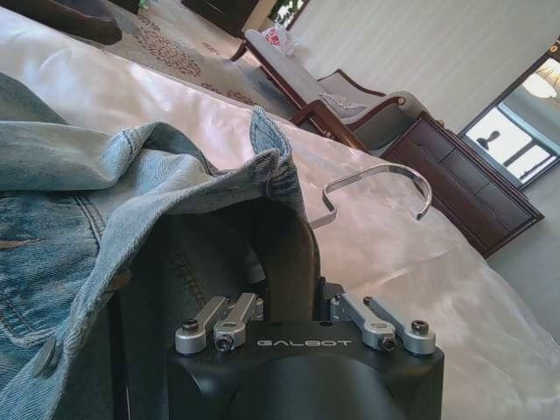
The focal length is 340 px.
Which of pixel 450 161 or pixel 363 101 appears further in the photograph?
pixel 363 101

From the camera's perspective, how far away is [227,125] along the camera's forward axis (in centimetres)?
57.1

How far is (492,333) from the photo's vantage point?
73.1 centimetres

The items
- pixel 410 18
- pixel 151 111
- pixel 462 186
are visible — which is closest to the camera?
pixel 151 111

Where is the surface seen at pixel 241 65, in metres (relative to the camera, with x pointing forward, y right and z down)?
(3.853, -0.391, -1.652)

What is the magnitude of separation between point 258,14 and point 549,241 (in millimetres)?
4435

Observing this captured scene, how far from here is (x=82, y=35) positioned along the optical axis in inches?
18.33

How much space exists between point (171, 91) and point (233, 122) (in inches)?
4.40

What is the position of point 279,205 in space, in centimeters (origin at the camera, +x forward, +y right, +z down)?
(21.7, 0.2, -0.4)

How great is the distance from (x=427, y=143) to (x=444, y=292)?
2.341 meters

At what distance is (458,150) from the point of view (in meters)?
2.630

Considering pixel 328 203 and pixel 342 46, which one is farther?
pixel 342 46

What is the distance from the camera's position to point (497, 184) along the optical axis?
8.149 ft

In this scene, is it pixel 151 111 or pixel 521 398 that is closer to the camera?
pixel 151 111

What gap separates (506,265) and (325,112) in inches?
90.22

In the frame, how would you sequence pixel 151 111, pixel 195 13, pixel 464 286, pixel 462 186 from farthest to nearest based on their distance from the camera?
1. pixel 195 13
2. pixel 462 186
3. pixel 464 286
4. pixel 151 111

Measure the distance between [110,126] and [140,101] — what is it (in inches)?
3.50

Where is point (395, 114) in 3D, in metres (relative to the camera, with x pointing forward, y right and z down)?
(2.827, 0.988, -0.807)

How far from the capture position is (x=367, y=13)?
3.580 metres

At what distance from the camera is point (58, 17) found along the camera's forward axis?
17.07 inches

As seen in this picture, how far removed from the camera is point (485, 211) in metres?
2.524

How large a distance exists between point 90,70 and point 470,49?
3.494m

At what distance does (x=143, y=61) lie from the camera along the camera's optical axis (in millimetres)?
2211
